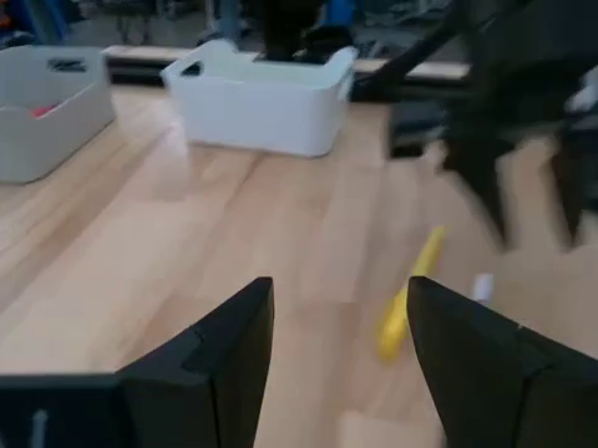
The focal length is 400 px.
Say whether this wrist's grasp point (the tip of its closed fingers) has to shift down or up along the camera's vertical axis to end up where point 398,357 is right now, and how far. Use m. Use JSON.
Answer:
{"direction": "down", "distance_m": 0.066}

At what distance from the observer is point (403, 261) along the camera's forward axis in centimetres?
32.3

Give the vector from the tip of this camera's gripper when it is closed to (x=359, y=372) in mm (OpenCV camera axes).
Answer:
(25, 72, 139)

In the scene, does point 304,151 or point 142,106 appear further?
point 142,106

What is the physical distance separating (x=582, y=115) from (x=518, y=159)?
0.201 meters

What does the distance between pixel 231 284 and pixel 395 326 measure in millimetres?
126

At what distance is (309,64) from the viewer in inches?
23.03

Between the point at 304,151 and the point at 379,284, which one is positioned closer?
the point at 379,284

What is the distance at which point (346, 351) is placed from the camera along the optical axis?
26.0cm

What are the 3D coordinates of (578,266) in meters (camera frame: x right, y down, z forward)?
(0.223, 0.034, 0.314)

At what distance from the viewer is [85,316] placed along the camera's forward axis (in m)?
0.288

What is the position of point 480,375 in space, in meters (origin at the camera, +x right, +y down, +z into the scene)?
(0.032, 0.027, 0.069)

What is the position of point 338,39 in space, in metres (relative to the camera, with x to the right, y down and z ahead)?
(0.063, -0.298, 0.650)

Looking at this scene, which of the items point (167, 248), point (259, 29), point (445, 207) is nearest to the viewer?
point (167, 248)

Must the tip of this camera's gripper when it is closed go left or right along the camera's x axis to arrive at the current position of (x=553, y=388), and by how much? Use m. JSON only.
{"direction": "right", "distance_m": 0.022}

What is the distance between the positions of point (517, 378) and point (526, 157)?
461 mm

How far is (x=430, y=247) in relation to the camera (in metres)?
0.324

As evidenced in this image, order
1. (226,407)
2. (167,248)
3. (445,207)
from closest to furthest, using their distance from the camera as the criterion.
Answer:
(226,407), (167,248), (445,207)

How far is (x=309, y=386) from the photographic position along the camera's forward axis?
0.242m

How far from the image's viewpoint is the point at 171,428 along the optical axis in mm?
46

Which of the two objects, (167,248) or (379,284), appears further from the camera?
(167,248)

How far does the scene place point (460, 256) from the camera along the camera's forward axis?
32.6cm

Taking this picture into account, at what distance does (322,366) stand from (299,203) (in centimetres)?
17.4

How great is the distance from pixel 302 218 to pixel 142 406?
33.2cm

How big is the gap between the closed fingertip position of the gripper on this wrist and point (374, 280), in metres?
0.205

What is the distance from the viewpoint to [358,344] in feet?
0.867

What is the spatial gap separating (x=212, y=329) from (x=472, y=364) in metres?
0.048
